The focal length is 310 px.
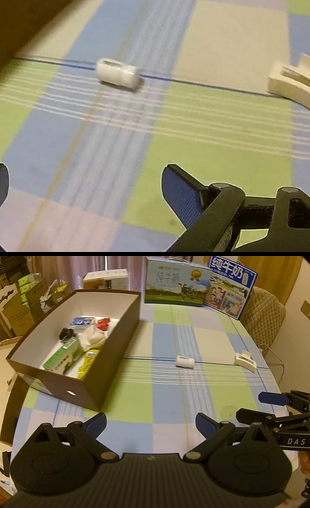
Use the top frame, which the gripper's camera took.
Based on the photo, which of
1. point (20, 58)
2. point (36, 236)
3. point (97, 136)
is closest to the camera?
point (36, 236)

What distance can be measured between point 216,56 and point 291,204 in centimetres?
32.1

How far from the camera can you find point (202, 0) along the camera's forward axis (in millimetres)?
460

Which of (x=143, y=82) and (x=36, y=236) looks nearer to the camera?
(x=36, y=236)

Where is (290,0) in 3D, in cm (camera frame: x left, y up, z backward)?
(-23.2, 19.2, -45.5)

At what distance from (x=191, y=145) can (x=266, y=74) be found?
0.137 meters

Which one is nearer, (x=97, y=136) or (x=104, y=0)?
(x=97, y=136)

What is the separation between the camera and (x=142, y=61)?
388 mm

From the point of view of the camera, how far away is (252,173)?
0.964 feet

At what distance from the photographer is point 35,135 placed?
1.079 feet

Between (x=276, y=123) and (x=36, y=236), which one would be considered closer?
(x=36, y=236)

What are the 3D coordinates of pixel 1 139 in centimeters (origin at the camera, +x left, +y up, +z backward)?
(17.1, -1.8, -32.6)

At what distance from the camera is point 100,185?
293 mm

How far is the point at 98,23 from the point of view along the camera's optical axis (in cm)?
43.9

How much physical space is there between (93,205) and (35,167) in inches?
3.04

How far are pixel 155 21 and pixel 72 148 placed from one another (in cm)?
22.5

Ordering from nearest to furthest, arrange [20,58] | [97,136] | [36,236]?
[36,236] < [97,136] < [20,58]

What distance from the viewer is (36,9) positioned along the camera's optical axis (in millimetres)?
414

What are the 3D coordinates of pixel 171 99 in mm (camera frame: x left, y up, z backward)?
(-19, 29, -352)

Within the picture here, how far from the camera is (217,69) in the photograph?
0.375 m

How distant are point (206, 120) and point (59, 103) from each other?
16.7cm

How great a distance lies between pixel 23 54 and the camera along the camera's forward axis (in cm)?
40.9

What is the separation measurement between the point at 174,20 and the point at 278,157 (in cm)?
24.4
